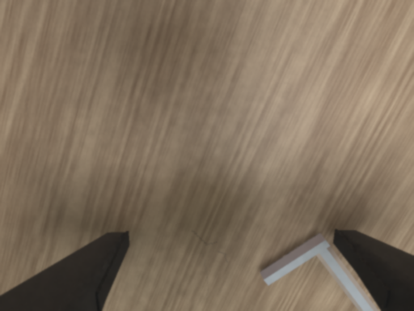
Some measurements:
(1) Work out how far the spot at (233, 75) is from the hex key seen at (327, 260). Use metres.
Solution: 0.072
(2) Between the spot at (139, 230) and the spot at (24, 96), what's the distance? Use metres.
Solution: 0.058
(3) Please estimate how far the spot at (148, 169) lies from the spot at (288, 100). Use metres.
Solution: 0.051
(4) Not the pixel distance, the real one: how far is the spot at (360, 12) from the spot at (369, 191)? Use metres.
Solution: 0.058
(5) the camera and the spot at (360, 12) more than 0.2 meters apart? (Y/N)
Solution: N
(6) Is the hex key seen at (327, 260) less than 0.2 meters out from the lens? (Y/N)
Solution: Y
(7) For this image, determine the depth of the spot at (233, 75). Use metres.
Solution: 0.090
